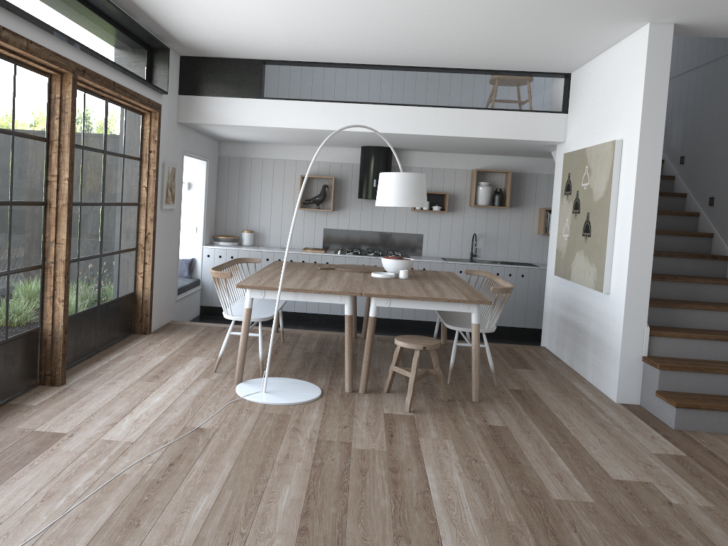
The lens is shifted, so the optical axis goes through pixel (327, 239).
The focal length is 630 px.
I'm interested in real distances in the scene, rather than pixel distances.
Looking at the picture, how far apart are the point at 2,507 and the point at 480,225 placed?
267 inches

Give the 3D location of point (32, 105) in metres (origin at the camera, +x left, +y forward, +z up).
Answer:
(1.92, 4.07, 0.87)

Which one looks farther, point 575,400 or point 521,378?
point 521,378

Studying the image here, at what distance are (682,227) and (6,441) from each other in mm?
5899

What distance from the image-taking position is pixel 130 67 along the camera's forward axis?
5.61 metres

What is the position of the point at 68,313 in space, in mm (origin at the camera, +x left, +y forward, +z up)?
(1966, 4771, -566)

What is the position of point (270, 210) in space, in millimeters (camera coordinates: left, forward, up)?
(780, 8549, 398)

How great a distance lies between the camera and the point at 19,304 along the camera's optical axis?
4.08 meters

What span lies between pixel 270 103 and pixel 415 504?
462 centimetres

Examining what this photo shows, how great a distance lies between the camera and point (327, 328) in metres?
7.67

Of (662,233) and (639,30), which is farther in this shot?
(662,233)

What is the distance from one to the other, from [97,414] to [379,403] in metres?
1.87

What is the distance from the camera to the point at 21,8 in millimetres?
3847

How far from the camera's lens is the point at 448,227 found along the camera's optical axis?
27.6 ft

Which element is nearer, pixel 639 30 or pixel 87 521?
pixel 87 521

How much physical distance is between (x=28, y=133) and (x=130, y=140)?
1738mm

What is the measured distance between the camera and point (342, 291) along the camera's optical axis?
4604 millimetres

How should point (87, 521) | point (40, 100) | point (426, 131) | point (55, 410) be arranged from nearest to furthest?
point (87, 521), point (55, 410), point (40, 100), point (426, 131)

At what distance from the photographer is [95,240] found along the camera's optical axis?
5.17 metres

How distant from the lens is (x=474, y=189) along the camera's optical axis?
26.5 feet

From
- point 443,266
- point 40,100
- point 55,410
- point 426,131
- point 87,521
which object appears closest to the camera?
point 87,521

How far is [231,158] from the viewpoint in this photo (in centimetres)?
855

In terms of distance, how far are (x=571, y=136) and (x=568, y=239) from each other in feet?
3.56
